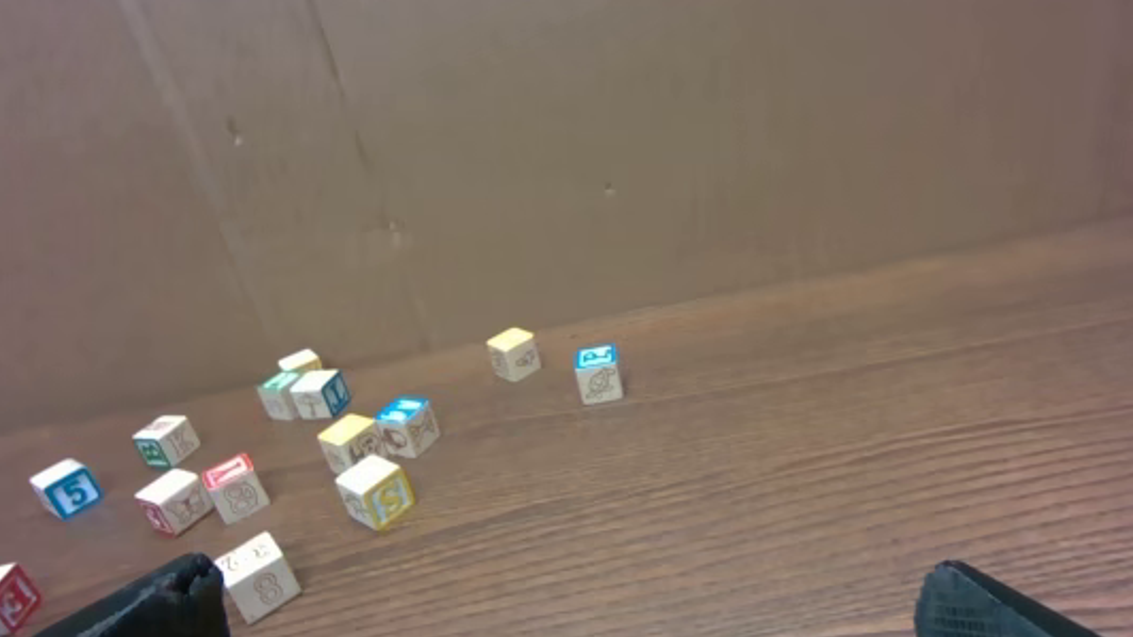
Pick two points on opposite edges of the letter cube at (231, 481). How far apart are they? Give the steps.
Real size: about 3.9 cm
Endpoints: (222, 462), (247, 514)
Apparent size = sqrt((247 - 222)^2 + (514 - 462)^2) = 58 px
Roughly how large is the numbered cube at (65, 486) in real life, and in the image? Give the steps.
Real size: about 4.1 cm
Endpoints: (54, 464), (80, 513)
Apparent size = sqrt((80 - 54)^2 + (513 - 464)^2) = 55 px
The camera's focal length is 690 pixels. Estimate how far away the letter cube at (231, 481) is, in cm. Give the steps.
Distance = focal length * real size / apparent size = 690 * 3.9 / 58 = 46.4 cm
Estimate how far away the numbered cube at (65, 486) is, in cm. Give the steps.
Distance = focal length * real size / apparent size = 690 * 4.1 / 55 = 51.4 cm
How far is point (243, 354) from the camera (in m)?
0.655
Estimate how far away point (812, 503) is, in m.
0.357
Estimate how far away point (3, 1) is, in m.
0.519
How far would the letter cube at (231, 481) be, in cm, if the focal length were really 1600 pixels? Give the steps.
Distance = focal length * real size / apparent size = 1600 * 3.9 / 58 = 107.6 cm
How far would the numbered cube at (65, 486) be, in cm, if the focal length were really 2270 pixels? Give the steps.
Distance = focal length * real size / apparent size = 2270 * 4.1 / 55 = 169.2 cm
